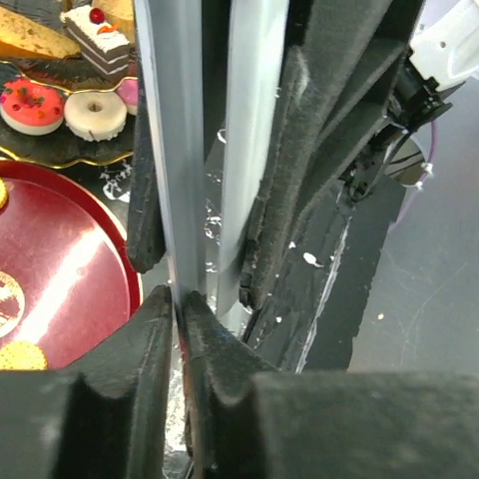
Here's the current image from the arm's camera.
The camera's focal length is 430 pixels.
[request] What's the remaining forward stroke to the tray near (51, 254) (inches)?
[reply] Around 7.7 inches.
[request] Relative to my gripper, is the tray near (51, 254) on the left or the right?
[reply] Left.
